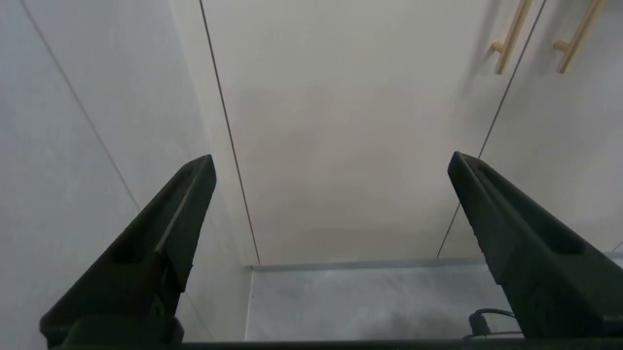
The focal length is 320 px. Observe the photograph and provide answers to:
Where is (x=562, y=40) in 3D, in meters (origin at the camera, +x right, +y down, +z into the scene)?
(0.312, -0.171, 0.389)

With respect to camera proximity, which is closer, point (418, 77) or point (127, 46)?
point (127, 46)

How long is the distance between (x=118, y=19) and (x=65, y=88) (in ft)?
0.277

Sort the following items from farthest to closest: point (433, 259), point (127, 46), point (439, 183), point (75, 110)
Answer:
1. point (433, 259)
2. point (439, 183)
3. point (127, 46)
4. point (75, 110)

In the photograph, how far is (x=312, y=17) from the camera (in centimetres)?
35.2

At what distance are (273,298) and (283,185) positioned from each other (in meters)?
0.332

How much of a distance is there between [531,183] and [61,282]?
0.654m

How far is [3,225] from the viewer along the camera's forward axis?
0.509ft

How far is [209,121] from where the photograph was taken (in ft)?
1.407

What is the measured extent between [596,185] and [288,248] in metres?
0.579

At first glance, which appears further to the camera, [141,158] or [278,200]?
[278,200]

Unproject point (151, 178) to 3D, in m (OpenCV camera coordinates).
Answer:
(-0.144, 0.000, 0.284)

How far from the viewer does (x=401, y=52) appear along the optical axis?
15.19 inches

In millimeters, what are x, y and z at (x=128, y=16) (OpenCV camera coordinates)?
(-147, -130, 252)

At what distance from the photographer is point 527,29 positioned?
37.8 cm

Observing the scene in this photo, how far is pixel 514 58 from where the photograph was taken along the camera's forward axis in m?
0.402

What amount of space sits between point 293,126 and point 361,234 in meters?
0.288

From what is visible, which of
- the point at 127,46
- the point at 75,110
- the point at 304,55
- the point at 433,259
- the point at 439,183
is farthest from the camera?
the point at 433,259

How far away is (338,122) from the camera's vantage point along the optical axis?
1.465ft

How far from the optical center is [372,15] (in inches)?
13.94

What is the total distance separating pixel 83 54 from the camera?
201mm

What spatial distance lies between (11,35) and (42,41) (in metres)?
0.017

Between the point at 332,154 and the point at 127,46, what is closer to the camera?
the point at 127,46
